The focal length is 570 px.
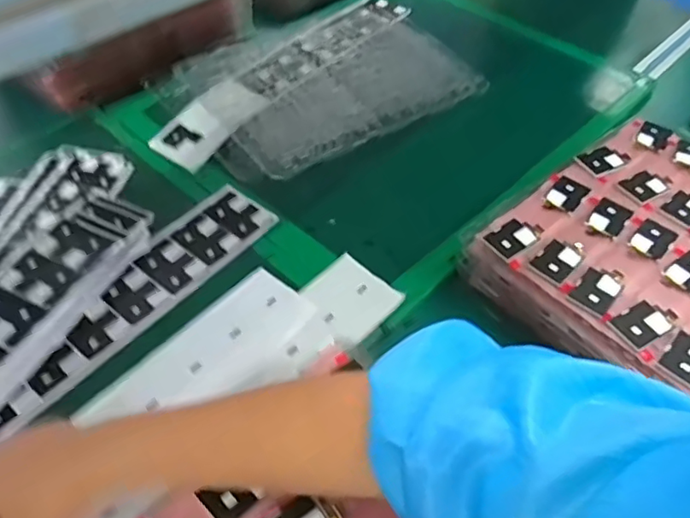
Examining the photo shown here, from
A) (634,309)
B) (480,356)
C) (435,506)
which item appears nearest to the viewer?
(435,506)

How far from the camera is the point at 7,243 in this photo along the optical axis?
0.575 m

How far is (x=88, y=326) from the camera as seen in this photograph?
525 millimetres

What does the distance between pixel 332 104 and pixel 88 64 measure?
0.320 m

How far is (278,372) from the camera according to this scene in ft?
1.699

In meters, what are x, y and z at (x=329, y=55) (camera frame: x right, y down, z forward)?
(-0.022, -0.277, 0.787)

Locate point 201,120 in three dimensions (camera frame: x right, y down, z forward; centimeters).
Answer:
(-17.6, -16.9, 70.3)

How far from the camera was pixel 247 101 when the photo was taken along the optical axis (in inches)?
28.33

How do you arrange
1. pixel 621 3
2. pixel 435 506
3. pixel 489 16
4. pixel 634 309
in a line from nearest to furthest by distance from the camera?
pixel 435 506, pixel 634 309, pixel 489 16, pixel 621 3

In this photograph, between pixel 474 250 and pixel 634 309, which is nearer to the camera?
pixel 634 309

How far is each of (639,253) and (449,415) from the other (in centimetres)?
36.9

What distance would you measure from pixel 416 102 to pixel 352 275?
29.2 centimetres

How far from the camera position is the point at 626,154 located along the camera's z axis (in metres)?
0.644

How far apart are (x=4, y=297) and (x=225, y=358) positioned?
20.7 cm

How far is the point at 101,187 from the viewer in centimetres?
63.3

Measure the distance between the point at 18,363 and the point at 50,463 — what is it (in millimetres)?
201

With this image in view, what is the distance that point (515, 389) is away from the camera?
0.267m

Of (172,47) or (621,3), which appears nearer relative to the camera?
(172,47)

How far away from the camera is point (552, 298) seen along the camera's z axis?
1.709 ft

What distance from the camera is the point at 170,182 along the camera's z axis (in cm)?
65.2

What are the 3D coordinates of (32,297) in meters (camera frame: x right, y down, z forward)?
(-0.286, 0.035, 0.518)

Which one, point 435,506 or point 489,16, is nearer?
point 435,506

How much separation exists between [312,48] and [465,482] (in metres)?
0.669
